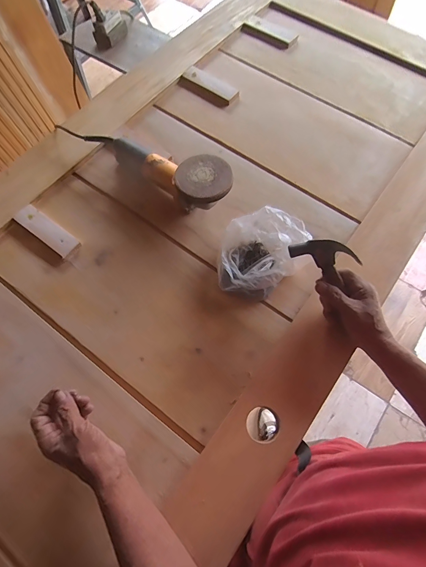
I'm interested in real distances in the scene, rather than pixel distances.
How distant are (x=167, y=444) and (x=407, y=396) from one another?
14.99 inches

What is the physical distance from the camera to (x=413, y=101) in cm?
73.4

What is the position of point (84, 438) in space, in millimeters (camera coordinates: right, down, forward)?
(-166, 200, 393)

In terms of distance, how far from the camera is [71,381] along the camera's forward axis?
525 millimetres

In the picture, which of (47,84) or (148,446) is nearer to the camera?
(148,446)

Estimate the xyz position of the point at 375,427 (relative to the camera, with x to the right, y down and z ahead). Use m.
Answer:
(0.718, 0.635, 1.297)

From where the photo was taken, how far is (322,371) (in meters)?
0.49

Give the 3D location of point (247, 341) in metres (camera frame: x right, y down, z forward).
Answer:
(0.062, 0.104, 0.537)

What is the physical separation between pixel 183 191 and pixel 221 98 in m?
0.37

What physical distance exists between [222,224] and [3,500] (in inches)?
23.05

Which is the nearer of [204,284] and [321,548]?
[321,548]

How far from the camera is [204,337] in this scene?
54.5cm

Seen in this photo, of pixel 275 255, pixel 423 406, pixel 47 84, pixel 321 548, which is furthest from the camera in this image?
pixel 47 84

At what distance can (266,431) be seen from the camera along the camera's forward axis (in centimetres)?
47.6

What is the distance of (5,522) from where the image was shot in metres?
0.45

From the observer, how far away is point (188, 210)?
624mm

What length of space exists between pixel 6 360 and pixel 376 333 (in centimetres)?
62.0

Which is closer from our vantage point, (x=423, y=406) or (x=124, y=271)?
(x=423, y=406)

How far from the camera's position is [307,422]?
47.8 centimetres

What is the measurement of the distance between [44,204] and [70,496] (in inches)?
21.38

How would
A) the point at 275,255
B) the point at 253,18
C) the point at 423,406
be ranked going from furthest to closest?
1. the point at 253,18
2. the point at 275,255
3. the point at 423,406

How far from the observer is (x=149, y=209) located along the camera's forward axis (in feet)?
2.13

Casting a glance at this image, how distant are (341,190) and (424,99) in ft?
1.07
